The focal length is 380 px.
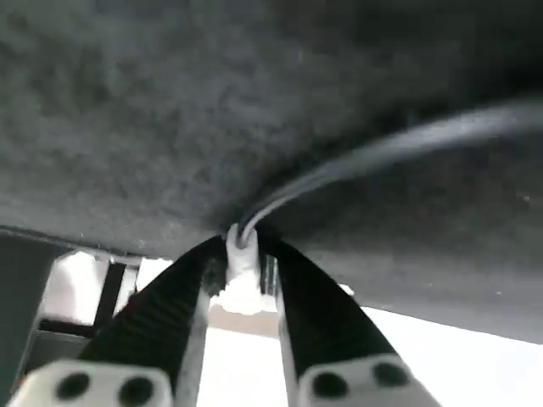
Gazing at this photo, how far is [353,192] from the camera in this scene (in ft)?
0.244

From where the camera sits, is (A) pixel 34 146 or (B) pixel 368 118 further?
(A) pixel 34 146

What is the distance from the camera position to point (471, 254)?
0.323 ft

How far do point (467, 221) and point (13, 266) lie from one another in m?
0.214

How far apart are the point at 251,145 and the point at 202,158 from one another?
1.3cm

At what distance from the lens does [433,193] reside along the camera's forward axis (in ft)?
0.223

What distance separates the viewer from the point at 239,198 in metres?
0.088

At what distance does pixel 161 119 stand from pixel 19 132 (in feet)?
0.111

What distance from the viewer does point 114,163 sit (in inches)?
3.12

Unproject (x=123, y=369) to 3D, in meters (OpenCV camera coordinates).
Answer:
(-0.029, 0.034, 0.077)

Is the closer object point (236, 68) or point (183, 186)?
point (236, 68)

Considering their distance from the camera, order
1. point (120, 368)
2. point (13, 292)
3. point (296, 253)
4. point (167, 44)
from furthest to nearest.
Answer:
point (13, 292) → point (296, 253) → point (120, 368) → point (167, 44)

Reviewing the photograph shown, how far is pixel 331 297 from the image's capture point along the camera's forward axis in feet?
0.337

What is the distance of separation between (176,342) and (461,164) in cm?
6.9

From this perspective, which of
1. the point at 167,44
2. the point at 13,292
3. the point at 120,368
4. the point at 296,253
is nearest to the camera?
the point at 167,44

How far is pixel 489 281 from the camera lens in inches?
4.82

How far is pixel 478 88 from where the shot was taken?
1.58 inches

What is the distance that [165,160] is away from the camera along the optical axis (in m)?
0.073

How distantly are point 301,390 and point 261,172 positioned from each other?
4.2 centimetres

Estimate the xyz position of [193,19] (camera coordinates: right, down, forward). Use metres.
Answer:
(-0.007, -0.017, 0.038)

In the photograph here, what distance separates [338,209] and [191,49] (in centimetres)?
5.3

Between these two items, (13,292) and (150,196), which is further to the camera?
(13,292)

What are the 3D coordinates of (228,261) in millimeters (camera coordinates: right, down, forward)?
(-12, 20, 123)
